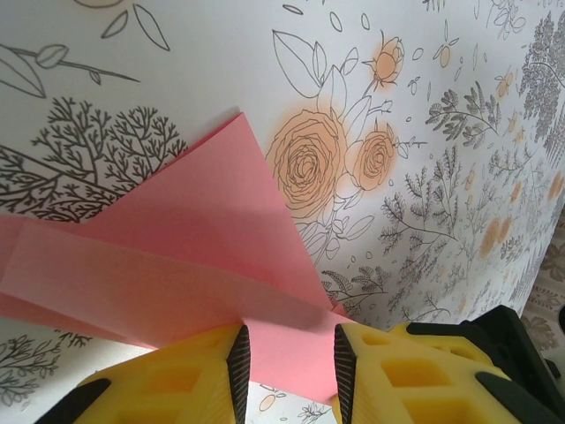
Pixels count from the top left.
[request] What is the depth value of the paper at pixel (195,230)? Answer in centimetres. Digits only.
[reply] 9.8
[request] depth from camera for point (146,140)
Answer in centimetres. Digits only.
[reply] 8.2
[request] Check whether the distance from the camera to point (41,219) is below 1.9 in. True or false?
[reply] false
